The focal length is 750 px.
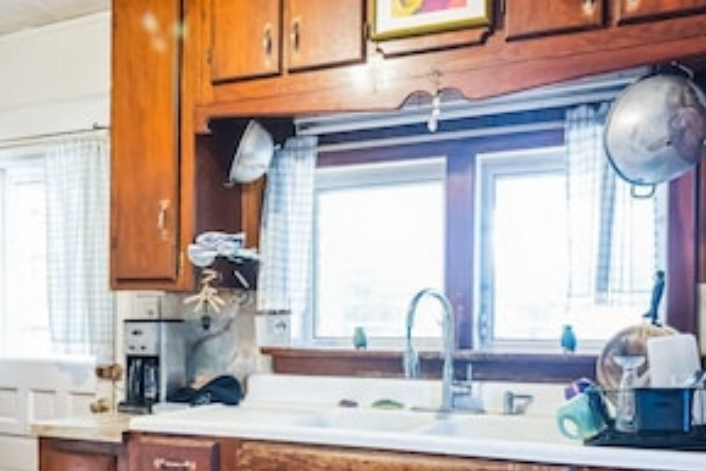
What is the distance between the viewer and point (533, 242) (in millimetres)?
2473

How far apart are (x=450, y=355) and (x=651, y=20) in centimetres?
110

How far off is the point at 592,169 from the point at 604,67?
0.38m

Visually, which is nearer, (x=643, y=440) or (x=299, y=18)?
(x=643, y=440)

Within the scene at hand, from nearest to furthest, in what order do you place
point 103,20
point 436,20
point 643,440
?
point 643,440, point 436,20, point 103,20

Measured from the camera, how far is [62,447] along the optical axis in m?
2.41

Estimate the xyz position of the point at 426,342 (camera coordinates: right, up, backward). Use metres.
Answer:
(0.25, -0.38, -2.54)

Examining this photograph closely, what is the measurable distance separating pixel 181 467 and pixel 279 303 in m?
0.75

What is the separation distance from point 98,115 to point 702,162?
7.87 feet

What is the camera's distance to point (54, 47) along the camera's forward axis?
3484mm

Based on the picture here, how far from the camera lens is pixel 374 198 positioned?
2.77 metres

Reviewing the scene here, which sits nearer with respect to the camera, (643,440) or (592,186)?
(643,440)

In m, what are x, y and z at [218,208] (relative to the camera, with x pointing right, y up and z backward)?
(-0.49, 0.09, -2.77)

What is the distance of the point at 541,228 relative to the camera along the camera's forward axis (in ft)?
8.10

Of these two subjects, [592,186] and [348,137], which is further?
[348,137]

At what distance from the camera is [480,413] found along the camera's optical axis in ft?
7.64

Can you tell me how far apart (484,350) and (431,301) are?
0.26 metres

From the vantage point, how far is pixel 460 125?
2589mm

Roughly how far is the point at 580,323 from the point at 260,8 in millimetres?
1457

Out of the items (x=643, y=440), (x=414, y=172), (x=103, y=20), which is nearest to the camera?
(x=643, y=440)

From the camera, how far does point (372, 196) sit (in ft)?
9.09

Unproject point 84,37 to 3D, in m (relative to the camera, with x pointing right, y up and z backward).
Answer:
(-1.17, 0.84, -3.41)

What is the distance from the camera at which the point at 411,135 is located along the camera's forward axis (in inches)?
105
